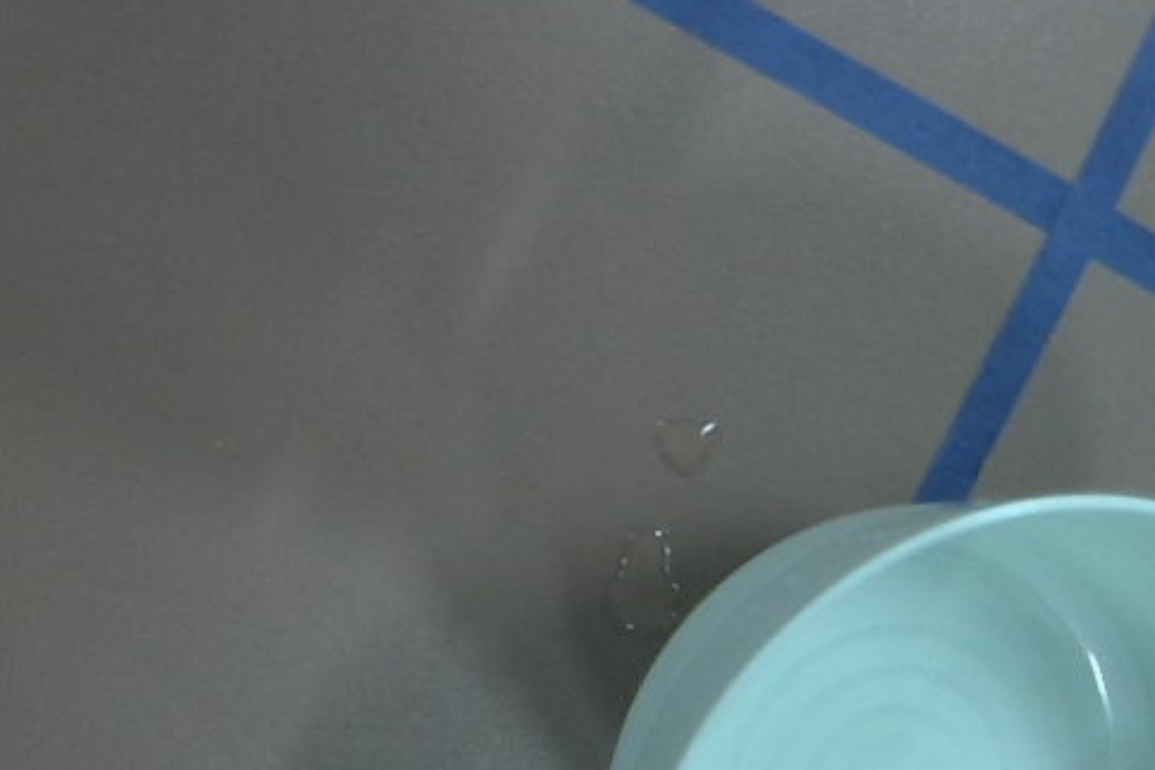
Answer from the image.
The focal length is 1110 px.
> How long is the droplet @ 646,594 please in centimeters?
Roughly 1.9 centimeters.
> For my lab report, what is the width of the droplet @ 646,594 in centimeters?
The droplet @ 646,594: about 1.1 centimeters.
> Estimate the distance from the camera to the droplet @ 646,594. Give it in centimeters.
The camera is 19.9 centimeters from the droplet @ 646,594.
